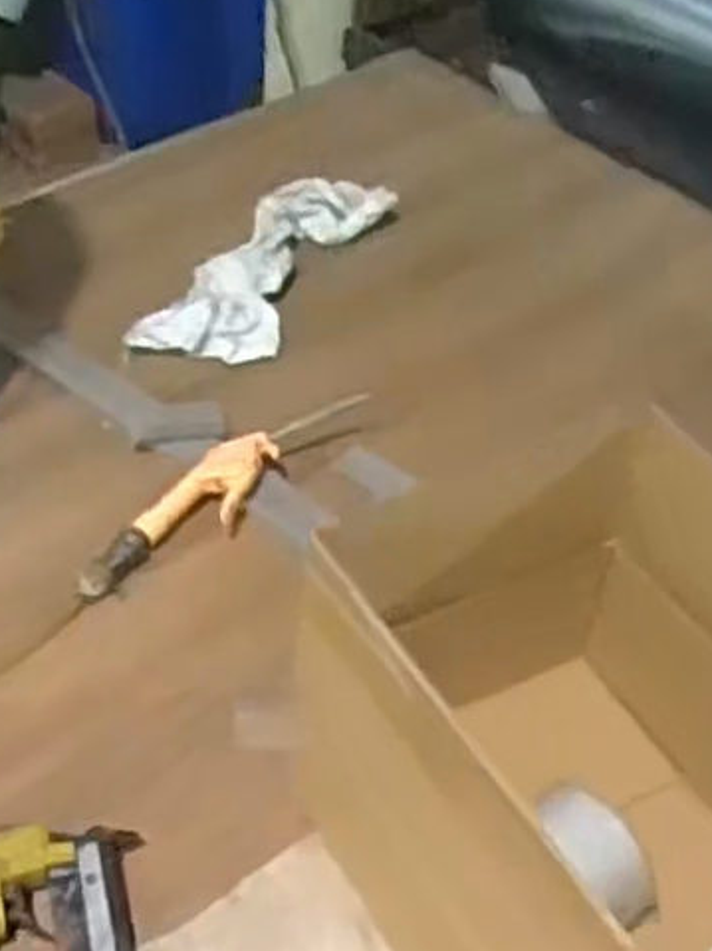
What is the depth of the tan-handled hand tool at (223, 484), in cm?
101.2
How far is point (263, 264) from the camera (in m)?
1.215
